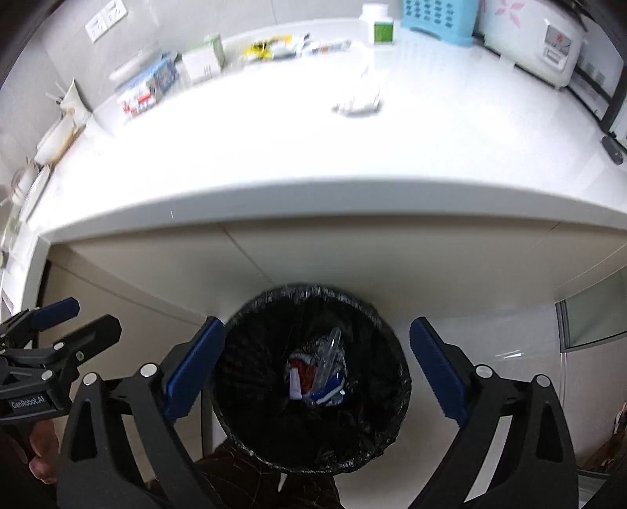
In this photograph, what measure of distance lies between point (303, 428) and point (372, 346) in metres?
0.20

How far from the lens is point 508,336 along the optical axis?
0.79 m

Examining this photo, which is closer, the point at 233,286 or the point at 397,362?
the point at 397,362

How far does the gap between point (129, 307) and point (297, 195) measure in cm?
62.3

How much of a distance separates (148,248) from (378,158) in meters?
0.33

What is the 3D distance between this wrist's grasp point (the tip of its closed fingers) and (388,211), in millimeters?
90

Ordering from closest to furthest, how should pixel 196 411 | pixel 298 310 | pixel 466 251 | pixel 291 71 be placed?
1. pixel 291 71
2. pixel 466 251
3. pixel 298 310
4. pixel 196 411

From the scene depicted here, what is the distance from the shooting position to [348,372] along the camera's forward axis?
49.5 cm

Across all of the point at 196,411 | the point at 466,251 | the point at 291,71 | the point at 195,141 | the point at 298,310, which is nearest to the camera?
the point at 195,141

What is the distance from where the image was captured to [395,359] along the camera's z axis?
10.97 inches

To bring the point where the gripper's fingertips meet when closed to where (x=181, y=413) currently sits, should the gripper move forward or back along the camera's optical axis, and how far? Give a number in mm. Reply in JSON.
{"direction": "back", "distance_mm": 68}

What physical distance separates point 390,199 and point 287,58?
25.7 centimetres

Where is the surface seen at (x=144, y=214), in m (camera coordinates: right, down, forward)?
(-0.156, -0.036, 0.172)

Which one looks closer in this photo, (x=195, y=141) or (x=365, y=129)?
(x=365, y=129)

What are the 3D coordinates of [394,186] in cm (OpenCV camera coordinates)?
(4.6, -4.3, 14.1)

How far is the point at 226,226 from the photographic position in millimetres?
235

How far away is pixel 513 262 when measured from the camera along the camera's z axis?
0.28 meters

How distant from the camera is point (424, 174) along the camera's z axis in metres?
0.13

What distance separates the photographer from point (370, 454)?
0.22 meters

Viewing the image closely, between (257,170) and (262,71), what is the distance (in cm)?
18.9

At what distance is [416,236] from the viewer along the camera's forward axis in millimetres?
233

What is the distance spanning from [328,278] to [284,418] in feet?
0.92

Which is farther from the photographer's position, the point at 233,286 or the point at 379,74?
the point at 233,286

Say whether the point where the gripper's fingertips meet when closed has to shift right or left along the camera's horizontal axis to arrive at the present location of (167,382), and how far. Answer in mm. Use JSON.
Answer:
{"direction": "left", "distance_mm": 52}

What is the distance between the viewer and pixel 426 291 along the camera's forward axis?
1.345 feet

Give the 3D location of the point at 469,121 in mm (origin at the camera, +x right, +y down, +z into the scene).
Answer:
(129, -115, 154)

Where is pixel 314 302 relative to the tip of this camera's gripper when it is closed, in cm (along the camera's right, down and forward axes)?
(-0.9, 3.1, 21.2)
